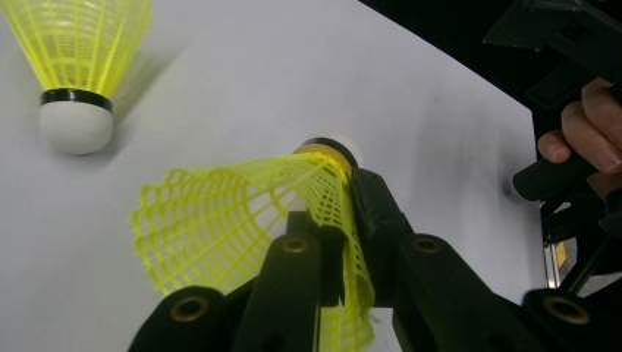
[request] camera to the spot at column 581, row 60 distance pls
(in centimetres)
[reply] 15.9
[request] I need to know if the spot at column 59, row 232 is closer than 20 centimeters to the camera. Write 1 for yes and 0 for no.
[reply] 1
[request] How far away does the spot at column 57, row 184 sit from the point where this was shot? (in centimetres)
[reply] 13.7
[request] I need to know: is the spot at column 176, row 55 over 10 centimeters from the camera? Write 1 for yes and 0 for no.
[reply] 1
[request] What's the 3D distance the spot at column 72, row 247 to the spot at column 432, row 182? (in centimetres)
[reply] 20.5
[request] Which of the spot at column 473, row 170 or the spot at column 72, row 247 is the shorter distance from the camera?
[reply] spot at column 72, row 247
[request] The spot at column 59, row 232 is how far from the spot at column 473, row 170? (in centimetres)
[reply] 25.7
